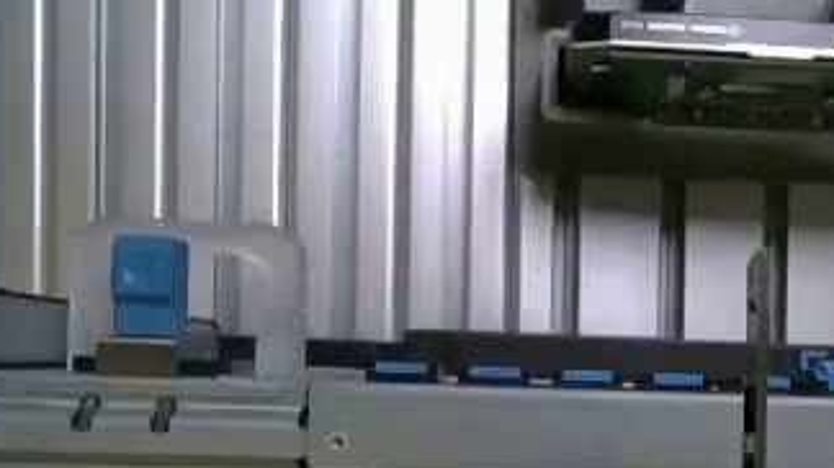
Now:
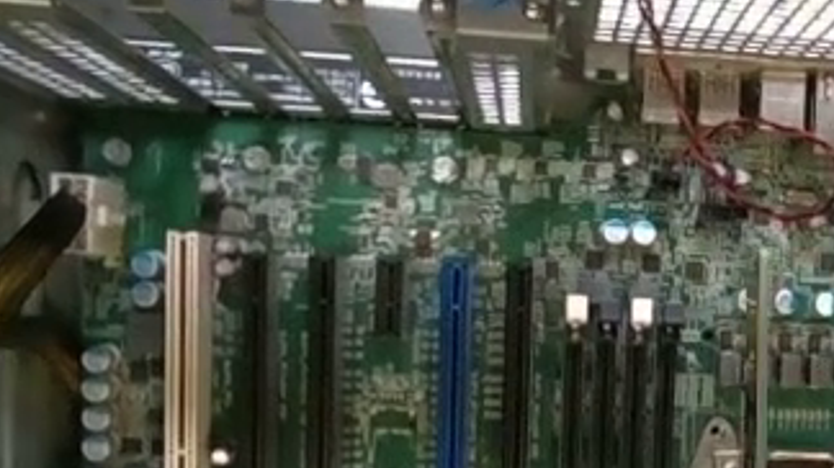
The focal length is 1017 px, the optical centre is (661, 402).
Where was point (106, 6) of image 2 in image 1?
hidden
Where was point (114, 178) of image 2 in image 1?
out of view
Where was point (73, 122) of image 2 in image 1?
hidden
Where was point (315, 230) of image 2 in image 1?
out of view
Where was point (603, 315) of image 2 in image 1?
out of view
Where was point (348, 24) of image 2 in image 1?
hidden
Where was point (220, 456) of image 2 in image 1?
out of view
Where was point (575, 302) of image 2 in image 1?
out of view
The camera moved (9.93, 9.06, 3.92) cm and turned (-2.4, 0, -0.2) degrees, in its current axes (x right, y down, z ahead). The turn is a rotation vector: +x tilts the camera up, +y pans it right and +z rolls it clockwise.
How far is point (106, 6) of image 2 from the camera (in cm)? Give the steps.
Match in image 1: hidden, so can't triangulate
Depth ≈ 21.6 cm
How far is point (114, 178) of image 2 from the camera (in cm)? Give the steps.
Match in image 1: out of view, so can't triangulate
Depth ≈ 31.5 cm
